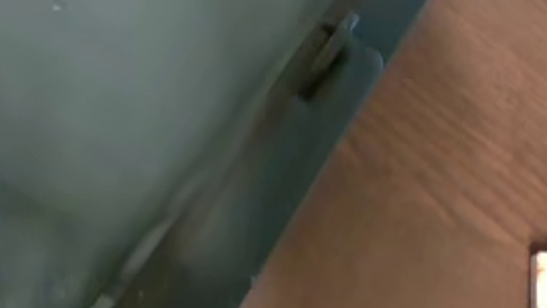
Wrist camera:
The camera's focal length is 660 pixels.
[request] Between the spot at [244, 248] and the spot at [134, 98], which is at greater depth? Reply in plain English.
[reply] I think the spot at [134, 98].
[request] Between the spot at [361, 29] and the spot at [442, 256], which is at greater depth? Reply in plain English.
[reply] I think the spot at [442, 256].
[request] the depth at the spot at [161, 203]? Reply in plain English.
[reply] 15.0 inches, roughly.
